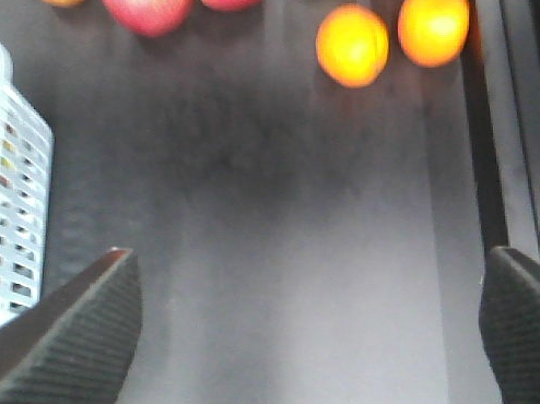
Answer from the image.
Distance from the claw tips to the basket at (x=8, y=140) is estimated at 44.1 cm.
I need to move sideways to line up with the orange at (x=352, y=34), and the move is 4.1 cm right.
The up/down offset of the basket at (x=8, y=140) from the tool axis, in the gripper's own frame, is 8.9 cm down.
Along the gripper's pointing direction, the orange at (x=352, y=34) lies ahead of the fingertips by 44.1 cm.
